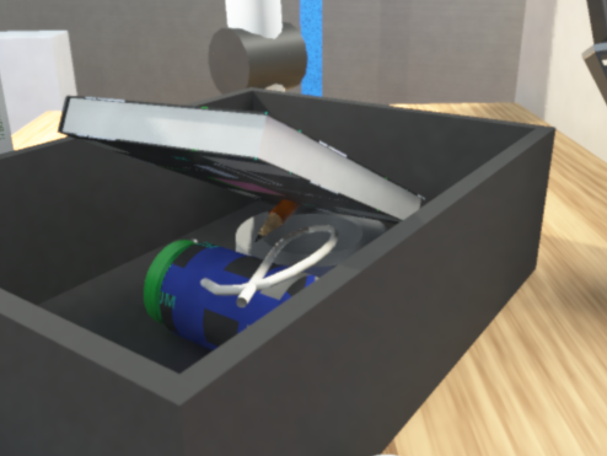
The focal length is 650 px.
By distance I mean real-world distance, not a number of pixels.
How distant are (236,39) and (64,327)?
61.6 cm

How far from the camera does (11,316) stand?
0.251 m

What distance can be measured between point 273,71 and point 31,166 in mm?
421

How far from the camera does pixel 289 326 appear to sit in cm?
24.4

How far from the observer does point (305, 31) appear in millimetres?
1840

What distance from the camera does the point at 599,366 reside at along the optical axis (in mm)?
424

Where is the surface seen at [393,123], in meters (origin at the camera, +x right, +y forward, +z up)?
(0.078, 0.567, 0.090)

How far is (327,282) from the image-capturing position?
0.274 metres

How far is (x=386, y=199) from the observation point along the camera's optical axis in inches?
17.26

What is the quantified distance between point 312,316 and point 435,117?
12.98 inches

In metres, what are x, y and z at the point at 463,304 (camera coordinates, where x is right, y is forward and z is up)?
(0.100, 0.410, -0.047)

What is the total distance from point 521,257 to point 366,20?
240.6cm

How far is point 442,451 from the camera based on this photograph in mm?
354

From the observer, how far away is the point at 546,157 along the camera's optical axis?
49.6 cm

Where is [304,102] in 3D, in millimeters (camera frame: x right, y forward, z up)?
(1, 614, 118)

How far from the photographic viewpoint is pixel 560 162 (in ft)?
2.677
